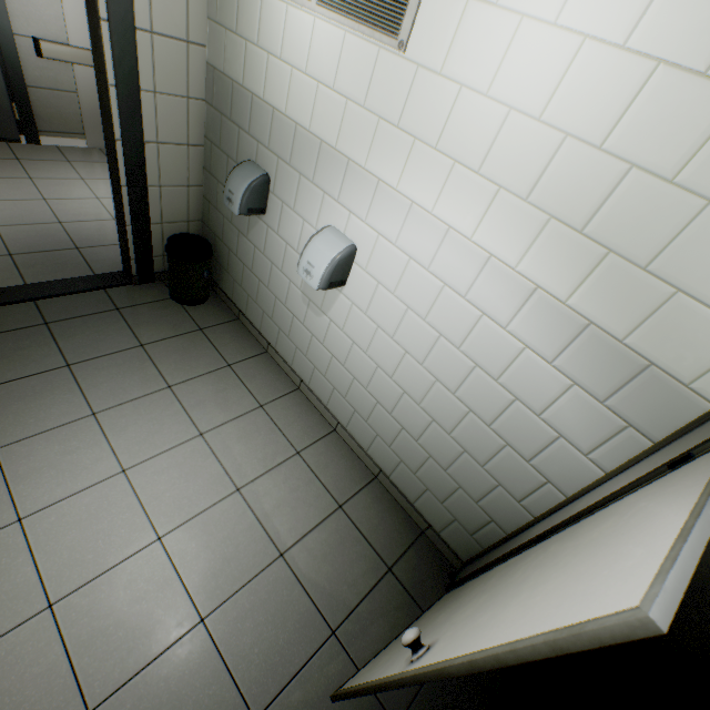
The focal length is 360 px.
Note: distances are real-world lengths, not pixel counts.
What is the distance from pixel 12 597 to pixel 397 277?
249 cm

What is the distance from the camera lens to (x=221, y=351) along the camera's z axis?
316 cm

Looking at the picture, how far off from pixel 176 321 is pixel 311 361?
1.36 meters

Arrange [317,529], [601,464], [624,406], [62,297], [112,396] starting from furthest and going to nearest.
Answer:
[62,297] → [112,396] → [317,529] → [601,464] → [624,406]

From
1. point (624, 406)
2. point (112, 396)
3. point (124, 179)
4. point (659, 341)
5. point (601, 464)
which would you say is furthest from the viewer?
point (124, 179)

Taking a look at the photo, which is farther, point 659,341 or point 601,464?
point 601,464

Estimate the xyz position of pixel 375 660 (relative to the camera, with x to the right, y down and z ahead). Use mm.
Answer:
(98, 1454, 1688)

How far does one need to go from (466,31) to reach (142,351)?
2922 millimetres

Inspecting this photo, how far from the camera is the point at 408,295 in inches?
79.2

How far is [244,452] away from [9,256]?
2843mm

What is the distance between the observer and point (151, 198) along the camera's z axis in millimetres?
2994

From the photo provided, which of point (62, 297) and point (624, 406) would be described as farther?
point (62, 297)

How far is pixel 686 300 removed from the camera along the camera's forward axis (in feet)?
3.97

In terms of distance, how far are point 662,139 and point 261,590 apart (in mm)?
2676

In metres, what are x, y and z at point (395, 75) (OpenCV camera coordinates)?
(0.19, -1.31, 1.67)

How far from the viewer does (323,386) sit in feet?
9.48

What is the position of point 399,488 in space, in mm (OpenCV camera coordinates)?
(331, 985, 2615)

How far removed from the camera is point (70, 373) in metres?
2.57

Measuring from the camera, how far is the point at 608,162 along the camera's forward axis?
1.24 m

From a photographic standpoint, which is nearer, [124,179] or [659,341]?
[659,341]

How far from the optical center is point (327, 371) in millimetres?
2781

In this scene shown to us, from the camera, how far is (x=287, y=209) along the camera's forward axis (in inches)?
98.6

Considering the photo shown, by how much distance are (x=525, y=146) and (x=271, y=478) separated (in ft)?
7.77
